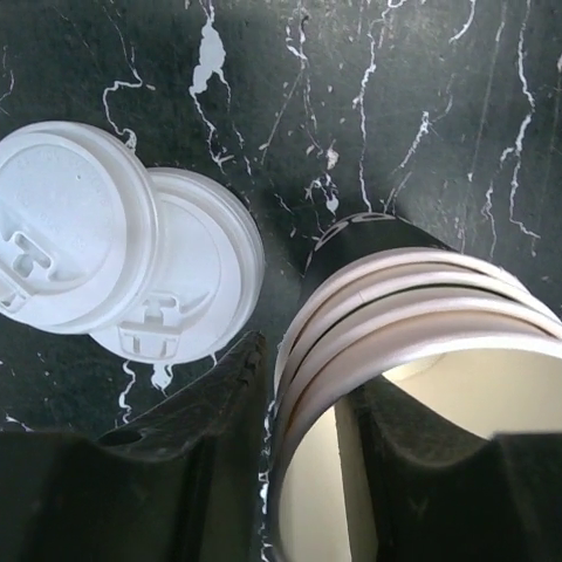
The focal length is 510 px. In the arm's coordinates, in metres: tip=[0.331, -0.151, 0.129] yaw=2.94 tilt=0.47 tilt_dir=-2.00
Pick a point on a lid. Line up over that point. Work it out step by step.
Lid: at (50, 225)
Going straight down, the gripper lands at: (297, 346)
Gap right in the picture ~ -0.093 m
Gap up in the picture ~ 0.016 m
Picture right, in the arm's axes = (cos(yaw), sin(yaw)) = (cos(2.94), sin(2.94)) = (-0.980, 0.200)
Picture up, in the arm's axes = (-sin(yaw), cos(yaw)) = (-0.200, -0.980)
Move = gap right * picture right + gap up * picture up = -0.093 * (-0.980, 0.200) + 0.016 * (-0.200, -0.980) = (0.088, -0.034) m
Goal = tip + move = (0.331, -0.151) + (0.088, -0.034) = (0.419, -0.185) m
Length of the move = sqrt(0.088**2 + (-0.034)**2) = 0.094 m
Lined up to begin with (within 0.02 m)? 0.094 >= 0.02, so no
